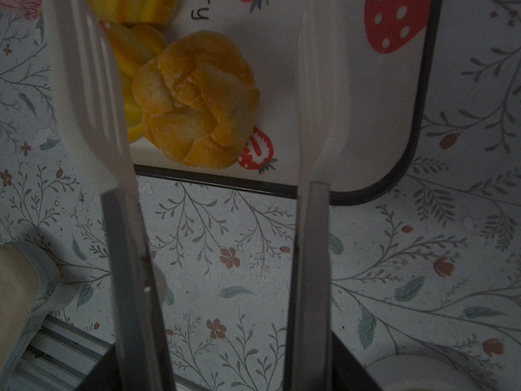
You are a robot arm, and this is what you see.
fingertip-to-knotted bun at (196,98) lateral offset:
left by 19 mm
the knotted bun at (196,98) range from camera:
171 mm
